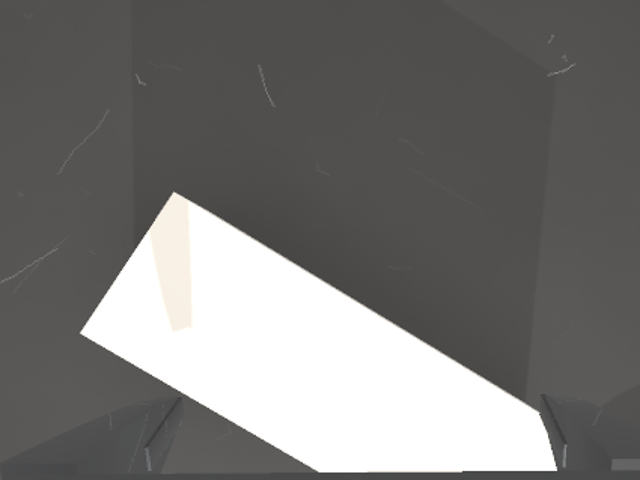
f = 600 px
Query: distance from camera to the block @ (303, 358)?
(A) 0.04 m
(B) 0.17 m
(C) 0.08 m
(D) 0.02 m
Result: B
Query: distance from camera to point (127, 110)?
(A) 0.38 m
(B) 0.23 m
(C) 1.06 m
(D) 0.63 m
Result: B
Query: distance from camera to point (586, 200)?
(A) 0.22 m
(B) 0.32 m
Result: A
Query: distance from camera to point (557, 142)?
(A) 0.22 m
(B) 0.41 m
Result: A
